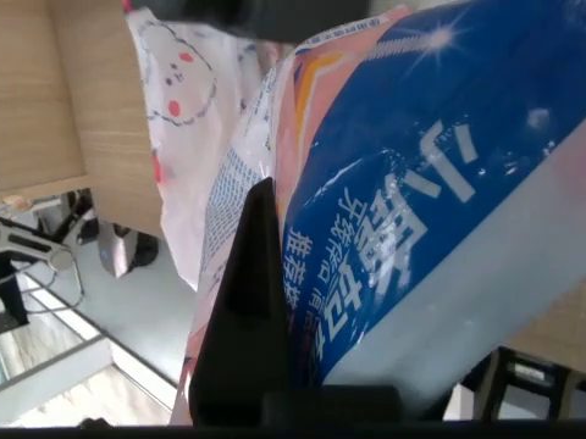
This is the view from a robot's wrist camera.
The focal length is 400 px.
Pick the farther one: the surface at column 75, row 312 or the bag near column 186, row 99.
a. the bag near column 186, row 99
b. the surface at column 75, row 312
b.
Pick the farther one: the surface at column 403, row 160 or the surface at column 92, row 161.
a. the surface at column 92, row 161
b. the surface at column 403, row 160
a.
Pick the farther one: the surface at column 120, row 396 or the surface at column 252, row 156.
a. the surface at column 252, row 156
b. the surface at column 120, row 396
b.
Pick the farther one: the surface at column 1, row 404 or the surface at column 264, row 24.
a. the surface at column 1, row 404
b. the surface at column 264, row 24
a.
